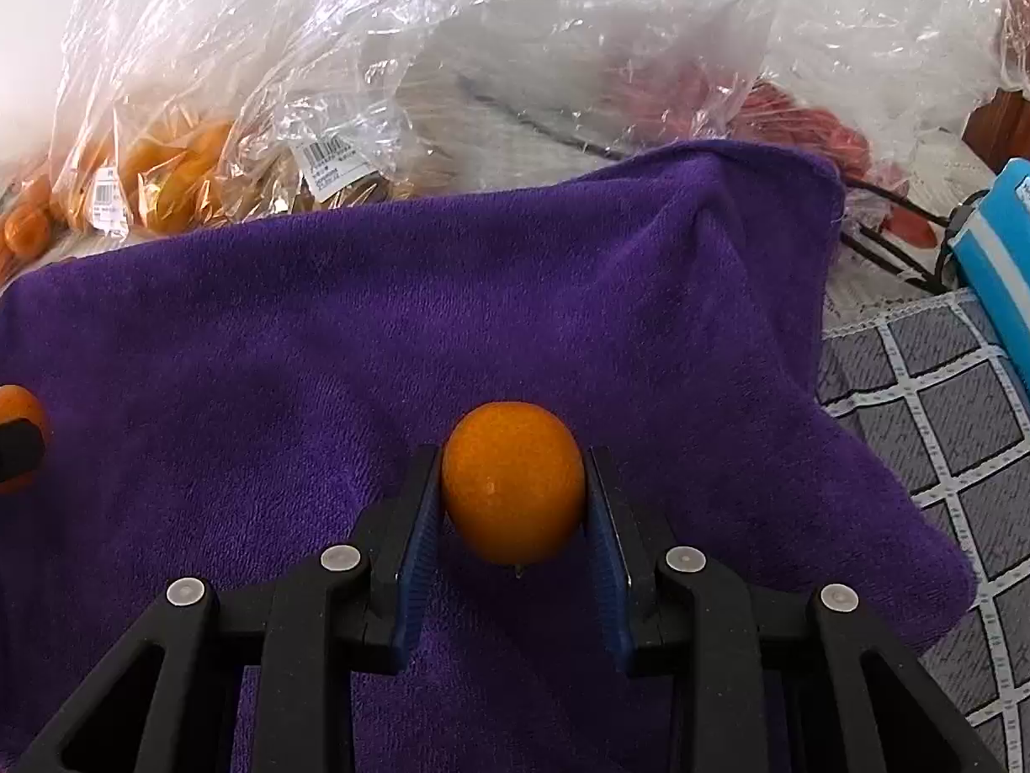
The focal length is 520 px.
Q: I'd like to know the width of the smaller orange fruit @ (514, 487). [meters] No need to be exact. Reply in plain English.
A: In reality, the smaller orange fruit @ (514, 487) is 0.03 metres wide.
